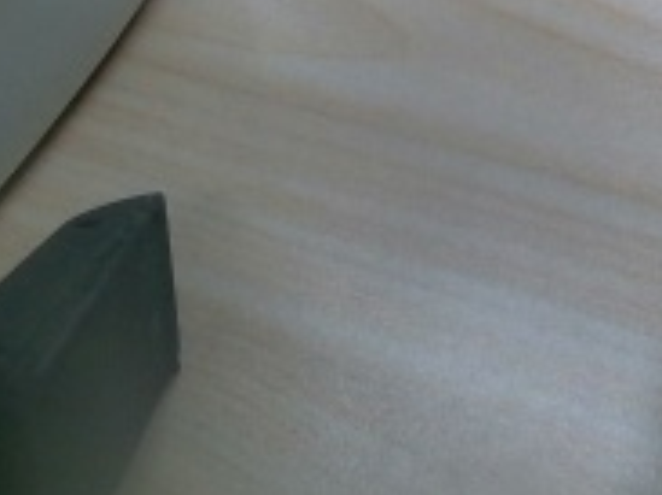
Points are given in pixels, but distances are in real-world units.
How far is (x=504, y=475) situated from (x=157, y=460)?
2.10 inches

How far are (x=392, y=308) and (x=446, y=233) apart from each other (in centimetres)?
1.7

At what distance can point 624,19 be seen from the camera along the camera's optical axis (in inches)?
5.97

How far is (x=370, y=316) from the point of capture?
13.3 centimetres

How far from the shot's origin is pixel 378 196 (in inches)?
5.57

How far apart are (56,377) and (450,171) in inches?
3.43

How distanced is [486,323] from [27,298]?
7.5 centimetres

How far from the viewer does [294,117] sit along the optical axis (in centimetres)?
15.1

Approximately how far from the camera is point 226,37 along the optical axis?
0.528ft

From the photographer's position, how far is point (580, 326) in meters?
0.127

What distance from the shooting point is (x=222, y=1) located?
0.542 feet

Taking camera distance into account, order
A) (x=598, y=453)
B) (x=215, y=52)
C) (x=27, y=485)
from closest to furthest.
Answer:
(x=27, y=485) < (x=598, y=453) < (x=215, y=52)

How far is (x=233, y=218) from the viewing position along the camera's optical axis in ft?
0.473

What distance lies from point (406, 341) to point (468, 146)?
0.039 m

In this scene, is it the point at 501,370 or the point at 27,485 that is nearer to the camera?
the point at 27,485

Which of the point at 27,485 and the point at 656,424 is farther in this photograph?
the point at 656,424

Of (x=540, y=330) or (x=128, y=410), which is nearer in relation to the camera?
(x=128, y=410)

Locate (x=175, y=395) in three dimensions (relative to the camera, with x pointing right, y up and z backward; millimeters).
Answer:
(-25, -24, -131)

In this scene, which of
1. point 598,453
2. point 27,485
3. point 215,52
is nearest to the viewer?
point 27,485

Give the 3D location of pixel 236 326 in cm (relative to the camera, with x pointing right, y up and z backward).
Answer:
(-1.5, -1.3, -13.5)

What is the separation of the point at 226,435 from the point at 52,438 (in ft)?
0.187

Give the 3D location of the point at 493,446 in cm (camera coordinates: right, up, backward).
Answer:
(2.5, -3.1, -12.2)

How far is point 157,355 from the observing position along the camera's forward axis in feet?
0.330
